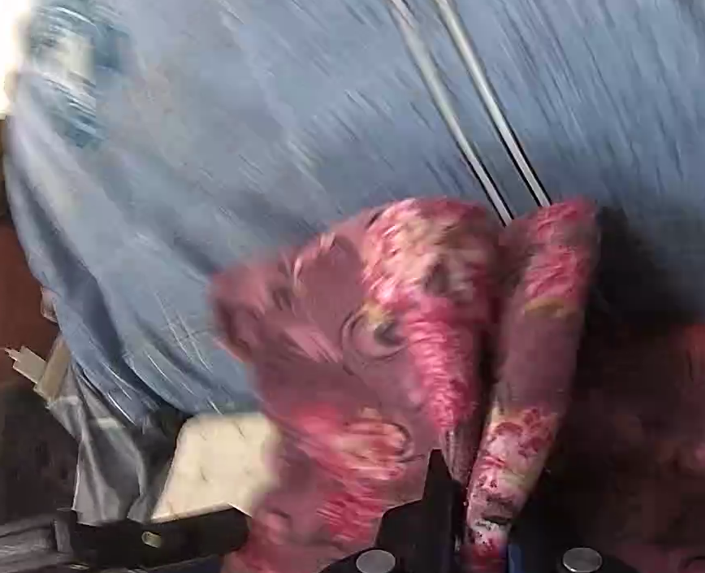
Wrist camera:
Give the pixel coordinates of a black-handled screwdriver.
I can't answer that: there isn't a black-handled screwdriver in the photo.

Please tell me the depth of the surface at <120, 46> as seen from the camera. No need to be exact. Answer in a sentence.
The surface at <120, 46> lies at roughly 24 cm from the camera.

